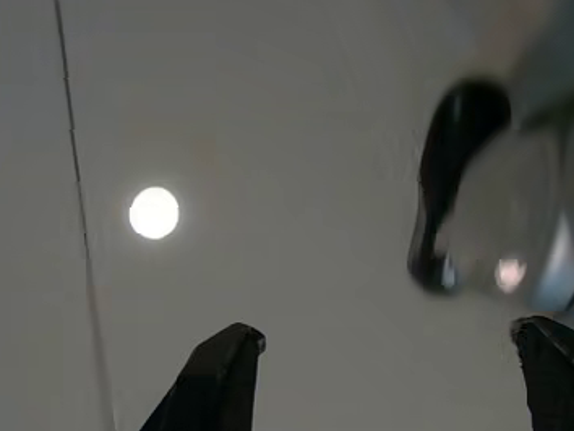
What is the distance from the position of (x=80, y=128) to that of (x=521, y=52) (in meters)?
0.41

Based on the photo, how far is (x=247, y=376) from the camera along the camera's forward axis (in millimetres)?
100

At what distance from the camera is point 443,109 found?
598mm

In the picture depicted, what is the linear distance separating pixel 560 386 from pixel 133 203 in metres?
0.59

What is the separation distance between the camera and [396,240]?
2.096 ft

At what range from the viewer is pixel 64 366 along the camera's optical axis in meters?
0.70

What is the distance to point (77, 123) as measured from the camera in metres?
0.63

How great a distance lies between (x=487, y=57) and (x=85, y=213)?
40.3cm

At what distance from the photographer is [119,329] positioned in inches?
27.12

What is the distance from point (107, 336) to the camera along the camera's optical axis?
0.69 meters

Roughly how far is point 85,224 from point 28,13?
0.641 ft

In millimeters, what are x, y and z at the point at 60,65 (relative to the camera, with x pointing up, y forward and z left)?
(134, 617, 202)

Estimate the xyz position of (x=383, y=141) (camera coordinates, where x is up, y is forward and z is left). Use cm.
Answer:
(6.8, 61.5, -9.0)

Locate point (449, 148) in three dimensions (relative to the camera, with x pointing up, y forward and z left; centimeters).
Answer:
(5.9, 58.3, -14.4)

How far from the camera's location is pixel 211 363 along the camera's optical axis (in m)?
0.09

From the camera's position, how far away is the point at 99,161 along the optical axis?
0.64 m

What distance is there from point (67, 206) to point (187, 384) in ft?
1.98

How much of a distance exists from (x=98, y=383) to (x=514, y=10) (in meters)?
0.55
